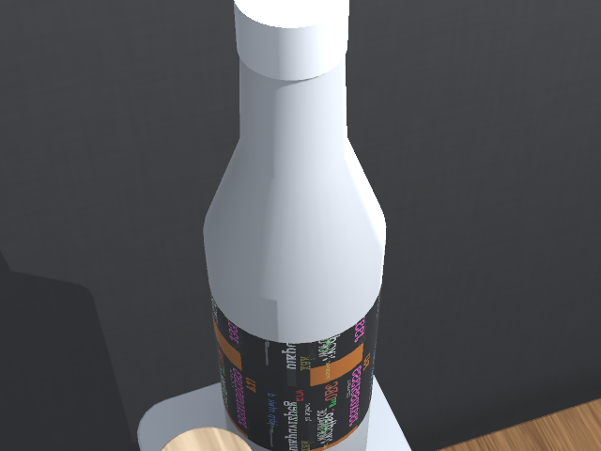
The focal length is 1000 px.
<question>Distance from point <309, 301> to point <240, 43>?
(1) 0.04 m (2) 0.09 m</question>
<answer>(2)</answer>
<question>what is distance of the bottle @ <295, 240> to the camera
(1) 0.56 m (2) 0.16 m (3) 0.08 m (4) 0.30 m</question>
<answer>(4)</answer>
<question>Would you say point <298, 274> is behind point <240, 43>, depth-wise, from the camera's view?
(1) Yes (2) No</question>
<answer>(1)</answer>
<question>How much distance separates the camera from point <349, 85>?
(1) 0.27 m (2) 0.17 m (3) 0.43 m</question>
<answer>(3)</answer>
